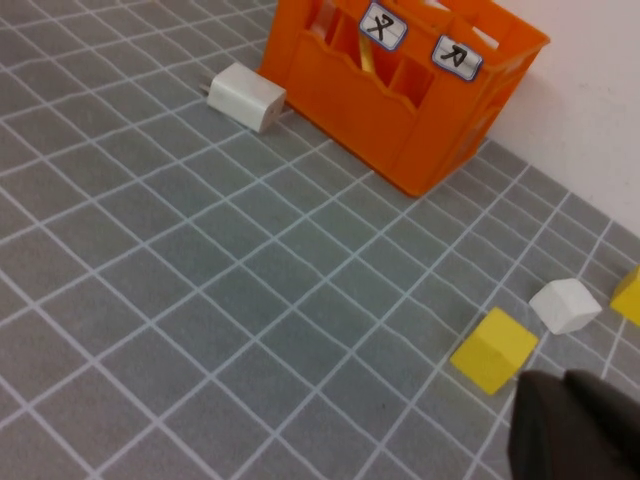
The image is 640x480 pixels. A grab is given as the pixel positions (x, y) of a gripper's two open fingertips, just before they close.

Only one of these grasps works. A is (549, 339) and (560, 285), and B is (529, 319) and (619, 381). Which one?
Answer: A

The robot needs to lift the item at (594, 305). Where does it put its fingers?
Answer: [[517, 282], [602, 341]]

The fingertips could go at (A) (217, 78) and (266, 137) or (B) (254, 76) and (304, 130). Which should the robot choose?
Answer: A

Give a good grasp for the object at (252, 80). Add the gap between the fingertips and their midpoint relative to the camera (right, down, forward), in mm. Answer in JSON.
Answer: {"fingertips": [[191, 88], [278, 140]], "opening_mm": 88, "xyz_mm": [-71, -118, 517]}

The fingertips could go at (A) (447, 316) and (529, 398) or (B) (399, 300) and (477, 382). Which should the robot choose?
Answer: A

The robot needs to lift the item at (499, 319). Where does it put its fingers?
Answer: [[451, 330], [520, 386]]

